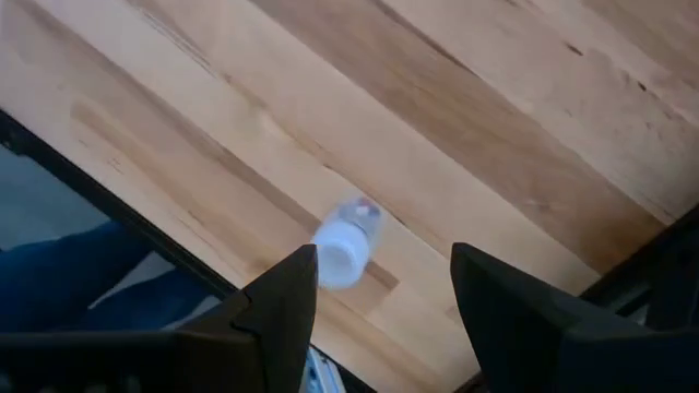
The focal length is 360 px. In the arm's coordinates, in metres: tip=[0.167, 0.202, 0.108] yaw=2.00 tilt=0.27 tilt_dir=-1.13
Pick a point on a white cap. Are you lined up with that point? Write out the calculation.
White cap: pixel (347, 251)
Spot straight below the gripper: (426, 160)
Offset right in the picture ≈ -0.030 m
Offset up in the picture ≈ -0.031 m
Picture right, in the arm's axes = (cos(yaw), sin(yaw)) = (cos(2.00), sin(2.00)) = (-0.416, 0.909)
Picture up, in the arm's axes = (-sin(yaw), cos(yaw)) = (-0.909, -0.416)
Move = offset right × picture right + offset up × picture up = -0.030 × (-0.416, 0.909) + (-0.031) × (-0.909, -0.416) = (0.041, -0.014) m
Goal = tip + move = (0.167, 0.202) + (0.041, -0.014) = (0.208, 0.188) m
Distance to move = √(0.041² + (-0.014)²) = 0.043 m
Lined up (within 0.02 m)? 0.043 ≥ 0.02, so no
